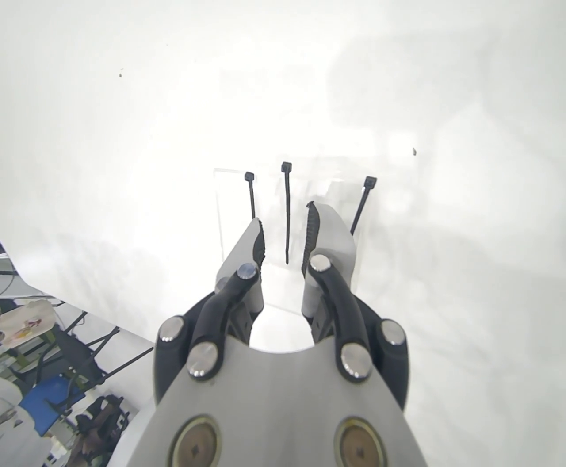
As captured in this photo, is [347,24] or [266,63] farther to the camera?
[266,63]

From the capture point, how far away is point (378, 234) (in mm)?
141

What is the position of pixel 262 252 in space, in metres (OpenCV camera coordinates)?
(-0.013, 0.015, 0.111)

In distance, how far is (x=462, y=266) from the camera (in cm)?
12.9

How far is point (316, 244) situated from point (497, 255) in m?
0.114

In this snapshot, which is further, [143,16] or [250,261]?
[143,16]

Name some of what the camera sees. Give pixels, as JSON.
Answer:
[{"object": "clear stand", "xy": [230, 198]}]

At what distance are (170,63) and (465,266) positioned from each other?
252 mm

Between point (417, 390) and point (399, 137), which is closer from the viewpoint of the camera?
point (399, 137)

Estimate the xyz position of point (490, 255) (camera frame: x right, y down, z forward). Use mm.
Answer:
(123, 19, 122)

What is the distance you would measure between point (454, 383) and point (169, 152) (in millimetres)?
307

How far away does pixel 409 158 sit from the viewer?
119 mm

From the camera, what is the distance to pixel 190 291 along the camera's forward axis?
24.3 centimetres

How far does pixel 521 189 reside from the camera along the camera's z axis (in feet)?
0.349

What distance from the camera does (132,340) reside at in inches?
89.57

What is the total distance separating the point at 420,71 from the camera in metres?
0.103

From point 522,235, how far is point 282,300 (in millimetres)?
172

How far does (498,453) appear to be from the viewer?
164 mm
